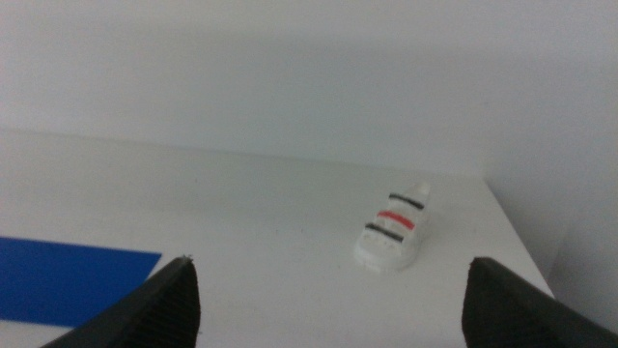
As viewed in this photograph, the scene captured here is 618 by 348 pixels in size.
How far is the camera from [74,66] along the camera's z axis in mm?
614

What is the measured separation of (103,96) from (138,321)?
623 millimetres

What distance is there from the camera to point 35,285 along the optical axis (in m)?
0.365

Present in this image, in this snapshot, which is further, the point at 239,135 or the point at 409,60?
the point at 239,135

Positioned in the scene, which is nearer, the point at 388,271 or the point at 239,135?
the point at 388,271

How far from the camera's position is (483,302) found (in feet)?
0.351

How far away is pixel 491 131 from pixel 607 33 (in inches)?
7.19

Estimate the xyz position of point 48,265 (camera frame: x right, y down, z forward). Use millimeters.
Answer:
(-226, 79, 390)

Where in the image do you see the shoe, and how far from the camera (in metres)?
(392,230), 0.420 metres

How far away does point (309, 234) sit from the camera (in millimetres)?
470

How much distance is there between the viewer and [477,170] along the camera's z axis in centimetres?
64.5

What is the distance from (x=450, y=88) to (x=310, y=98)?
19.2 centimetres

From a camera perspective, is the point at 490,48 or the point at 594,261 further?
the point at 594,261

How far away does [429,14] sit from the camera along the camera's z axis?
56.1 cm

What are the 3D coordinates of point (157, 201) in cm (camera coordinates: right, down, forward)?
(-16.8, 2.9, 50.9)

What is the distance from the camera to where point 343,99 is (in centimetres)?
61.1

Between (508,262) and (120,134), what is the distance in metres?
0.548

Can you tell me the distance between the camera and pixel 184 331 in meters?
0.106
